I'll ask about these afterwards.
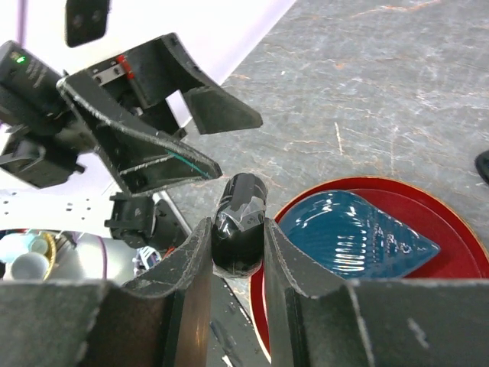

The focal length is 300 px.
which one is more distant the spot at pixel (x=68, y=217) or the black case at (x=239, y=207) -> The spot at pixel (x=68, y=217).
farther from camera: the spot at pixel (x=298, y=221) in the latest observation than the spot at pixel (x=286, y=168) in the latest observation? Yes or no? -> No.
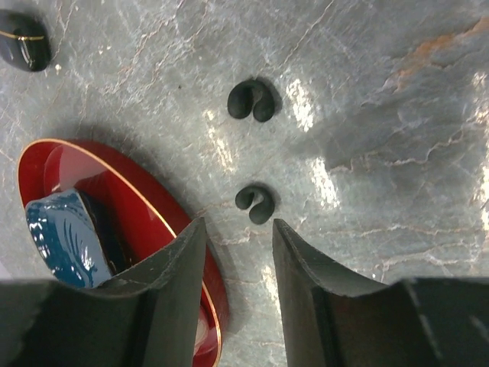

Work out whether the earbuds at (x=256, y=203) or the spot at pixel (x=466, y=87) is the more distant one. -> The earbuds at (x=256, y=203).
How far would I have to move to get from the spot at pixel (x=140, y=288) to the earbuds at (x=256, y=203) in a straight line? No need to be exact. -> 6 in.
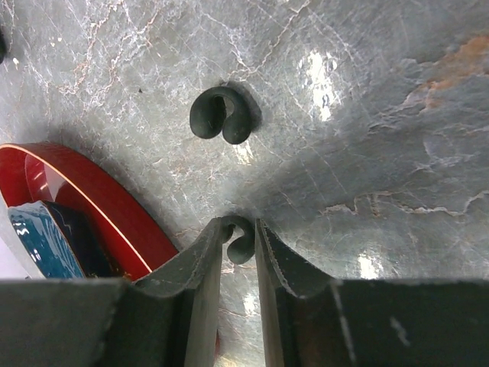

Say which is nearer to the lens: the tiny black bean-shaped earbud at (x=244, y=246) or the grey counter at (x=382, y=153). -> The grey counter.
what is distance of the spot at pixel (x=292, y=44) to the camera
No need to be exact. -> 4 in.
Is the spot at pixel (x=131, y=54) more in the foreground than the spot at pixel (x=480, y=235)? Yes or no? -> No.
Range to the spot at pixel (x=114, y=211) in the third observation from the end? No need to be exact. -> 20 in.
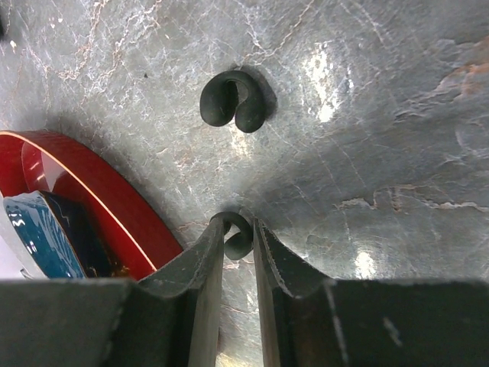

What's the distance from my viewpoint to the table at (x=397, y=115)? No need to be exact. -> 4 in.
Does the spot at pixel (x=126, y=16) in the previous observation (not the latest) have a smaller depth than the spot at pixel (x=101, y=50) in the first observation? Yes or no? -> Yes.
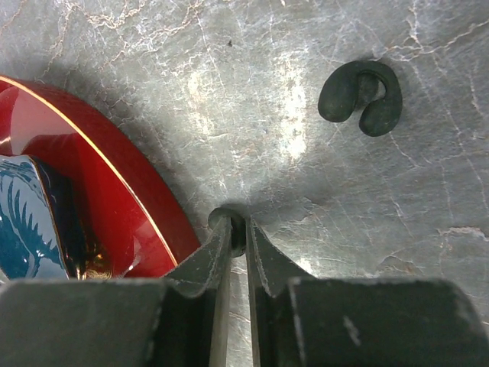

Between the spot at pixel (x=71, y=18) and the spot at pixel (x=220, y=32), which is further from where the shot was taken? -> The spot at pixel (x=71, y=18).
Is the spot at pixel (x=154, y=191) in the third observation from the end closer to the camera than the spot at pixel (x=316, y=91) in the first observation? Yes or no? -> Yes.
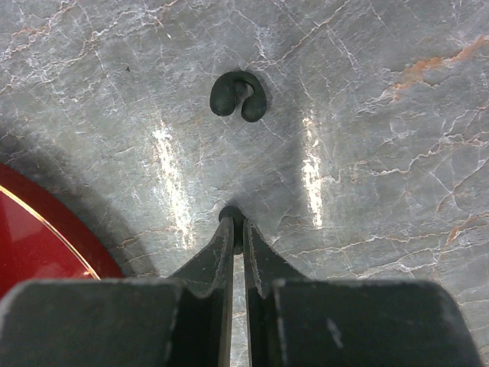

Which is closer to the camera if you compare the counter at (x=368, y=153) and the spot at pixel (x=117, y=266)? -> The counter at (x=368, y=153).
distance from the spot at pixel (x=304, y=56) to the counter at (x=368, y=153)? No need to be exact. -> 2 in.
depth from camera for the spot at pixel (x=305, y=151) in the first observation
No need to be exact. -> 21 in.
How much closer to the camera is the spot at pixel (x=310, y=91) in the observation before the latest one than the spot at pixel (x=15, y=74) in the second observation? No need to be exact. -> 7 in.
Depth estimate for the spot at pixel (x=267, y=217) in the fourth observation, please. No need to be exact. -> 6 in.
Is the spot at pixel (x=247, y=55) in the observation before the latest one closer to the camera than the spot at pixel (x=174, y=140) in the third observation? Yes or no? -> Yes.
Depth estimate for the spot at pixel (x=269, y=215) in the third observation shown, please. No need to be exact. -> 6 in.
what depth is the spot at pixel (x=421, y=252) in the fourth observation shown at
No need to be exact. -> 4 in.
